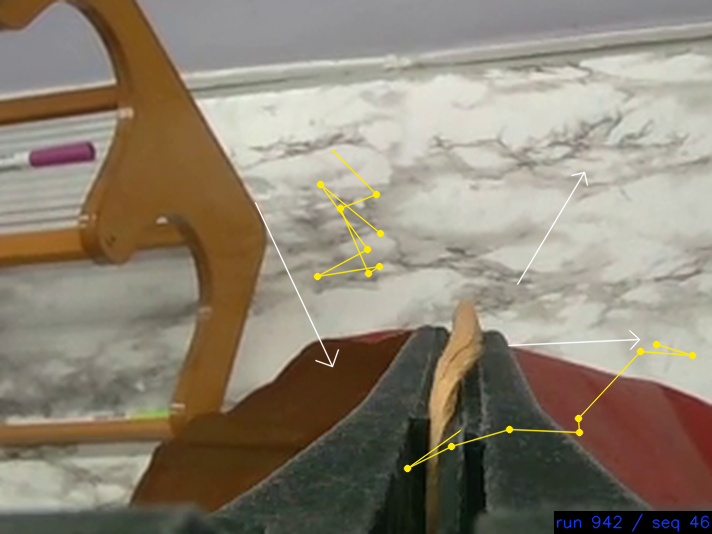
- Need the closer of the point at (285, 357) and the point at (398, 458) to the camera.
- The point at (398, 458).
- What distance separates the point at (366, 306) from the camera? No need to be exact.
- About 67 centimeters.
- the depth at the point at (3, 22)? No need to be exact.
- About 48 centimeters.
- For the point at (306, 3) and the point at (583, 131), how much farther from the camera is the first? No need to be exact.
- About 12 centimeters.
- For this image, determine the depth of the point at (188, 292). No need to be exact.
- About 73 centimeters.
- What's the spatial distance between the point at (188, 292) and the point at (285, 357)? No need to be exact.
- About 11 centimeters.
